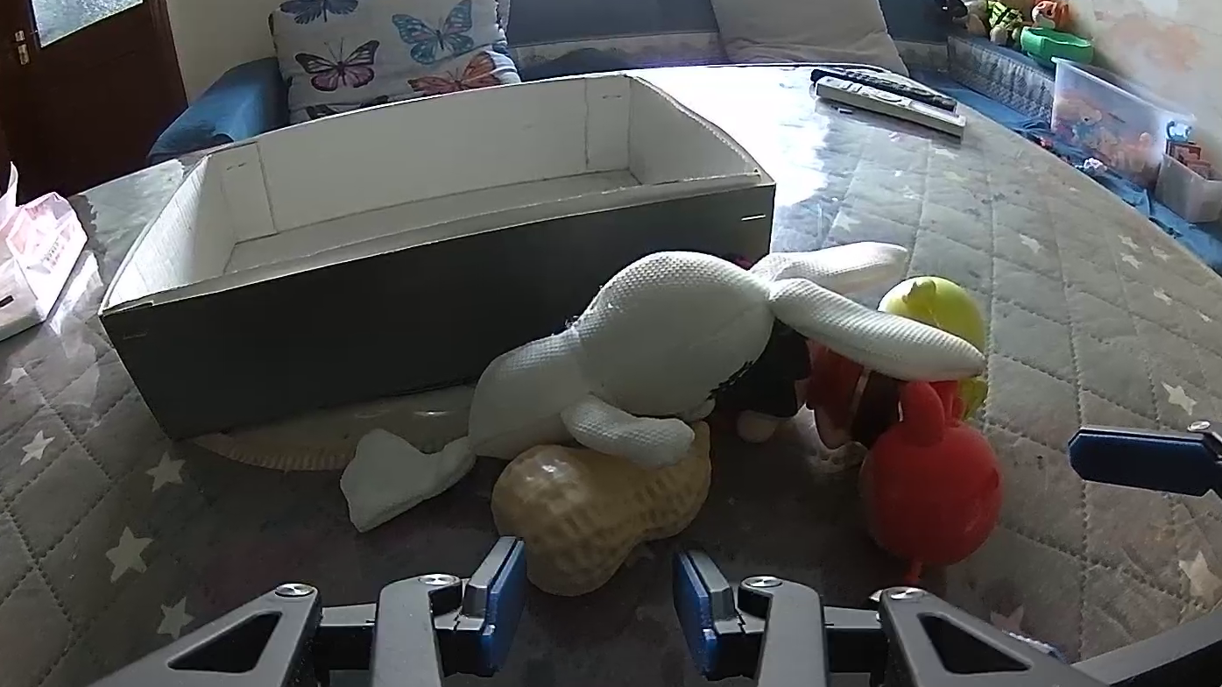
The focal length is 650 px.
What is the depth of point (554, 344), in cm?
19.7
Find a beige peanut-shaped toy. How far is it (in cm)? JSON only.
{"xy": [578, 506], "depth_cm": 17.3}
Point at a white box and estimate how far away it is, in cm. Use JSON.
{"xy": [374, 252], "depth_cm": 21.4}
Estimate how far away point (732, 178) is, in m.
0.242
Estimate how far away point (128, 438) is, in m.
0.243
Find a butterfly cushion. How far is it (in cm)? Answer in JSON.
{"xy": [374, 43], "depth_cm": 138.6}
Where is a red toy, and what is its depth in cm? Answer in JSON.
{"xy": [928, 482], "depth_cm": 17.2}
